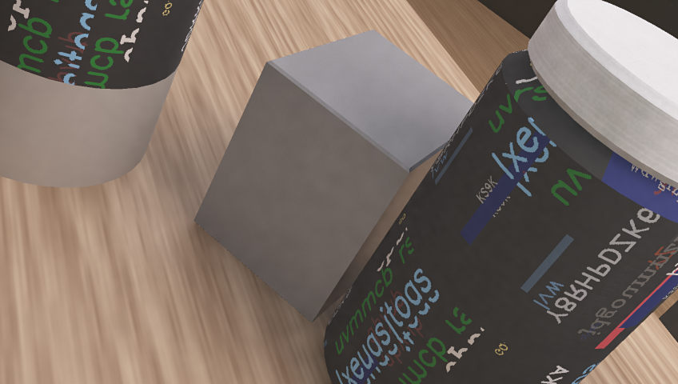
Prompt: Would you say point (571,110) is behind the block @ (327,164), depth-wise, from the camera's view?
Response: No.

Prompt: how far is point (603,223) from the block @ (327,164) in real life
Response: 9 cm.

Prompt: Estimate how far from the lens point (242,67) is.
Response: 35 cm.

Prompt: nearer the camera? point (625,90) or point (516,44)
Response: Point (625,90).

